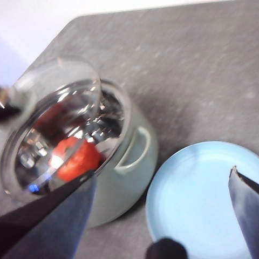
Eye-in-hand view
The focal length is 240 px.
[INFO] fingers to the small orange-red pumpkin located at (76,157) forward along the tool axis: 9.1 inches
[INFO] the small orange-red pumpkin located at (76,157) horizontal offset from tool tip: 5.4 inches to the left
